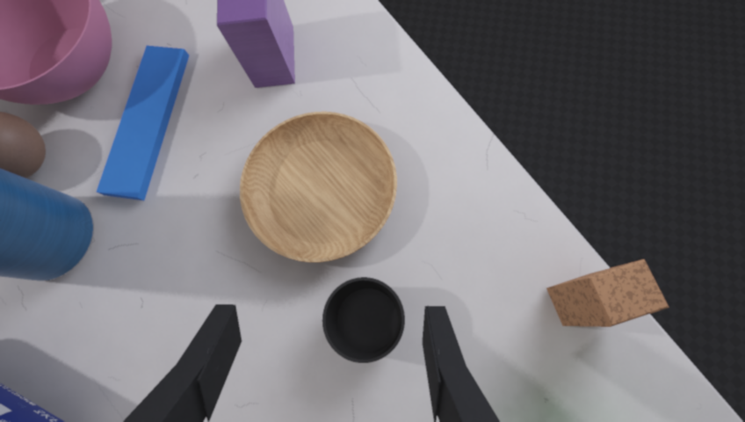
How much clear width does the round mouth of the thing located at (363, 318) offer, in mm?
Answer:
37
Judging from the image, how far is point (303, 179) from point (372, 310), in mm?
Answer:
88
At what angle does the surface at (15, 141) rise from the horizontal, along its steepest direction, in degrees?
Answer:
64
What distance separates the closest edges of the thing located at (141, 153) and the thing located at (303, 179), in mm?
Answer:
65
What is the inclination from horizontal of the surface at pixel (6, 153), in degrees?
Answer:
62
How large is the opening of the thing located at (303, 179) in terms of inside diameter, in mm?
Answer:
87
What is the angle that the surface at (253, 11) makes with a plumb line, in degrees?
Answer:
90
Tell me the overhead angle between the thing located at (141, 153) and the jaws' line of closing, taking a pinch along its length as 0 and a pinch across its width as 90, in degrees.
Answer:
82
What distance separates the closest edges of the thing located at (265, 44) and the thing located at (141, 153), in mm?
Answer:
46
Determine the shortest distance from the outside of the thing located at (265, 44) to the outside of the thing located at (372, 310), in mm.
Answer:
137
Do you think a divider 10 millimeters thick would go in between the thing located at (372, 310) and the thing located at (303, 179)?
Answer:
yes
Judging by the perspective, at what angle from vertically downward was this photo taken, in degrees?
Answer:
16
